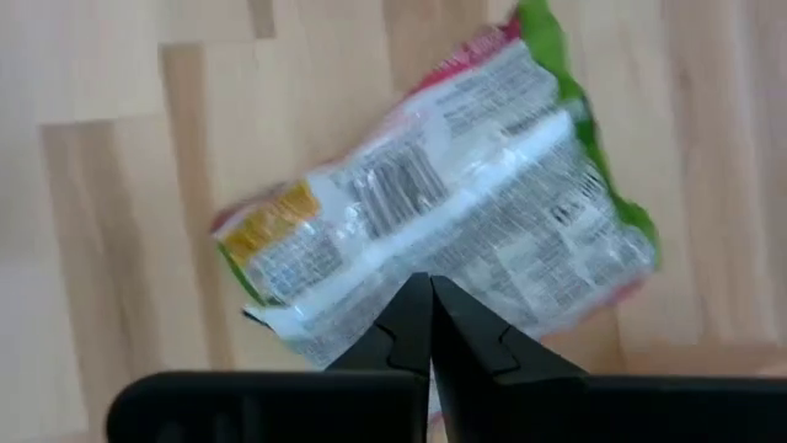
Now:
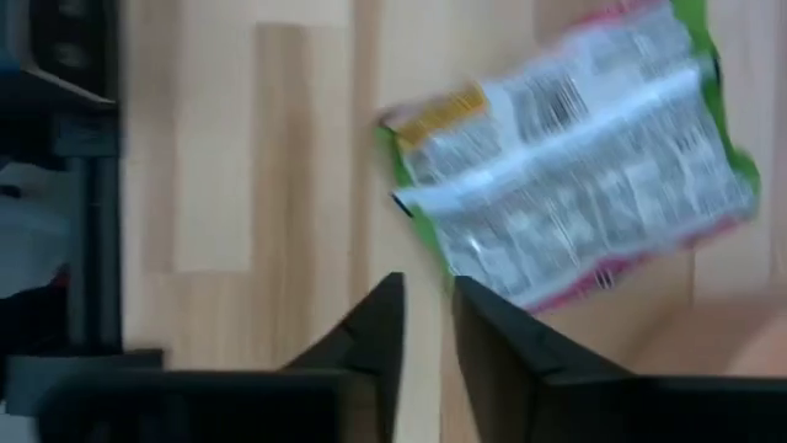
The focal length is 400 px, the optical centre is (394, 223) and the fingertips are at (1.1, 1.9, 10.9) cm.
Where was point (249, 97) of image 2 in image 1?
[49, 217]
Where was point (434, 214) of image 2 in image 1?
[287, 339]
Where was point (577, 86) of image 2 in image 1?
[429, 157]
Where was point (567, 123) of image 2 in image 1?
[423, 206]
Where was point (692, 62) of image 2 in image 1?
[559, 106]
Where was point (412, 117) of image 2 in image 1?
[237, 230]
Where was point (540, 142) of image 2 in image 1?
[394, 235]
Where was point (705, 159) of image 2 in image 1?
[590, 224]
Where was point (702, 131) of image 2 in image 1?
[583, 188]
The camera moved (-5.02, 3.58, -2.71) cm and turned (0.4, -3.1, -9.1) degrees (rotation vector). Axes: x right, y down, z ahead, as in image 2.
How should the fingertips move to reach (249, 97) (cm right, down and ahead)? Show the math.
Match in image 1: (49, 217)
Lens distortion: small
With the camera's turn undone = (49, 217) rotated by (-0.4, 3.1, 9.1) degrees = (90, 170)
Shift in x = 90 - 249 = -159 px
Pixels from centre = 90 - 394 = -304 px
Depth = (focal length * move right - pixels from centre * move ahead) / shift = (400 * (-5.02) - (-304) * (-2.71)) / (-159) = (-2008 - 823.84) / (-159) = -2831.84 / (-159) = 17.8 cm
Right of the camera = (x - centre x) * depth / focal length = (249 - 394) * 17.8 / 400 = -6.5 cm
Down from the camera = (y - centre y) * depth / focal length = (97 - 223) * 17.8 / 400 = -5.6 cm
From the fingertips = (right, down, depth) - fingertips = (-6.5, -5.6, 17.8) - (1.1, 1.9, 10.9) = (-7.6, -7.5, 6.9) cm
Between the fingers? no
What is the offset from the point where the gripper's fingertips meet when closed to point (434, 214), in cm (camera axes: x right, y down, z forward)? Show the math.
Match in image 1: (287, 339)
Lens distortion: small
With the camera's turn undone = (287, 339) rotated by (-0.4, 3.1, 9.1) degrees = (293, 324)
Shift in x = 293 - 434 = -141 px
Pixels from centre = 293 - 394 = -101 px
Depth = (focal length * move right - pixels from centre * move ahead) / shift = (400 * (-5.02) - (-101) * (-2.71)) / (-141) = (-2008 - 273.71) / (-141) = -2281.71 / (-141) = 16.2 cm
Right of the camera = (x - centre x) * depth / focal length = (434 - 394) * 16.2 / 400 = 1.6 cm
Down from the camera = (y - centre y) * depth / focal length = (214 - 223) * 16.2 / 400 = -0.4 cm
From the fingertips = (right, down, depth) - fingertips = (1.6, -0.4, 16.2) - (1.1, 1.9, 10.9) = (0.5, -2.3, 5.3) cm
Between the fingers? no
